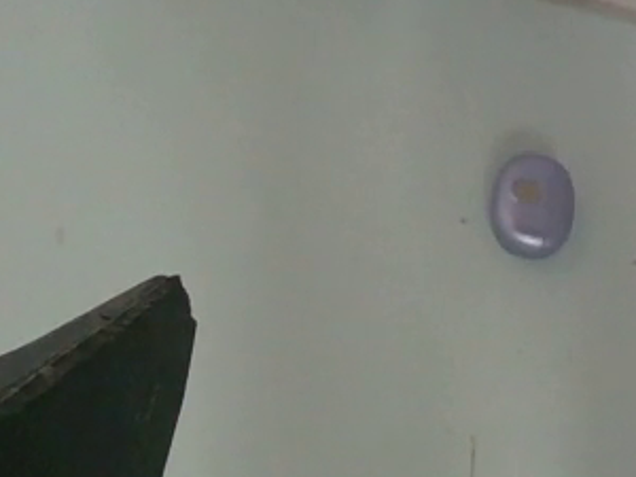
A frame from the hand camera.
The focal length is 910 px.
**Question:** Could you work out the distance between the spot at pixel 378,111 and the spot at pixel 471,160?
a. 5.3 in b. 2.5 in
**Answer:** b. 2.5 in

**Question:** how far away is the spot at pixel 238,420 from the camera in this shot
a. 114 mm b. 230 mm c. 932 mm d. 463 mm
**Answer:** d. 463 mm

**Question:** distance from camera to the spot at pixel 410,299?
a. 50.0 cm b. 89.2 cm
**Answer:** a. 50.0 cm

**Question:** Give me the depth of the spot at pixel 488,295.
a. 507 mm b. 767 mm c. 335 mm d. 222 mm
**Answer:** a. 507 mm

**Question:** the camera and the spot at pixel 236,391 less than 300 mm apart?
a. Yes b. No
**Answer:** b. No

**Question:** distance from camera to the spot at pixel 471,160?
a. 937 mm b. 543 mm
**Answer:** b. 543 mm

